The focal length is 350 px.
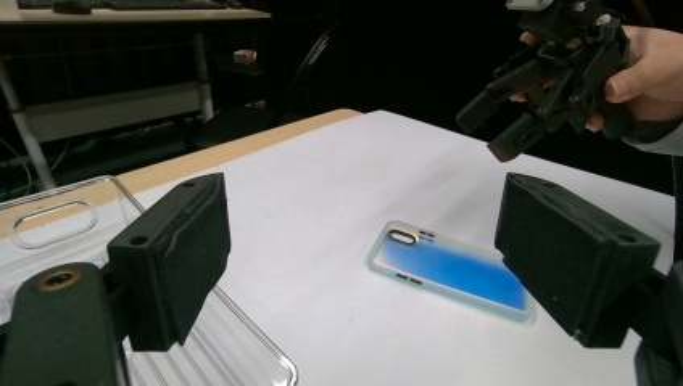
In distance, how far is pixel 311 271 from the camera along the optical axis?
321 mm

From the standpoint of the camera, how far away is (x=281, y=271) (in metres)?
0.318

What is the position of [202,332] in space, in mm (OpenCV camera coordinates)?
(-102, 105, 258)

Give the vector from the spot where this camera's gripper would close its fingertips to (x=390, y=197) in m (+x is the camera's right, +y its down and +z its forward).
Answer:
(0.054, 0.000, 0.329)

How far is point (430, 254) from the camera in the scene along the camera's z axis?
0.350 metres

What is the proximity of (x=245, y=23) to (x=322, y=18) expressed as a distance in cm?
36.0

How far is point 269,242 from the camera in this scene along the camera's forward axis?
353 mm

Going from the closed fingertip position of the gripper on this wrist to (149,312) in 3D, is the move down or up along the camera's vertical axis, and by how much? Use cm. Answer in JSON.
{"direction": "down", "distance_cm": 1.8}

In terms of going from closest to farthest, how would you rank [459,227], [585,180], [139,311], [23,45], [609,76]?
[139,311]
[609,76]
[459,227]
[585,180]
[23,45]

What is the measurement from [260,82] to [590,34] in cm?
234.0

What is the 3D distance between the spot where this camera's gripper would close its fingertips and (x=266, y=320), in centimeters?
19.6

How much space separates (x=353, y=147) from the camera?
569 millimetres

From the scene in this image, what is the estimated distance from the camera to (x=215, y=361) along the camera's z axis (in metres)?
0.239

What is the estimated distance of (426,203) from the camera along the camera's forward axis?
43.5 cm

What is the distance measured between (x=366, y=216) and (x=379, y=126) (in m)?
0.307

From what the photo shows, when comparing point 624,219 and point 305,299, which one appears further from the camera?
point 624,219

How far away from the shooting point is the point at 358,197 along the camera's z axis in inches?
17.19

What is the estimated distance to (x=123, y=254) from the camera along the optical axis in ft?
0.221

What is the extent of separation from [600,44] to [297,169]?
1.157 feet

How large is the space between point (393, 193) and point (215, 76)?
6.685 feet

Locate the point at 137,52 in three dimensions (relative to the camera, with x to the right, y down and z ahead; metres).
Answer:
(-1.040, -0.723, 1.784)

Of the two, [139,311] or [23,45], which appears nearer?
[139,311]

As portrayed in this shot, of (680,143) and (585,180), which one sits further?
(585,180)

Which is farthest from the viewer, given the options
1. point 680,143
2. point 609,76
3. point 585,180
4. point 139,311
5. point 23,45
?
point 23,45

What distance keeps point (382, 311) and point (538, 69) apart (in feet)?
0.837

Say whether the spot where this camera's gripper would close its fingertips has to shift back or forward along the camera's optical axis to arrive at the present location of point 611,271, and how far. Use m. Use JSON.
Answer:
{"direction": "back", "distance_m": 0.044}

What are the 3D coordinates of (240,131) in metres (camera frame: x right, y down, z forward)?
(-0.316, -0.196, 1.121)
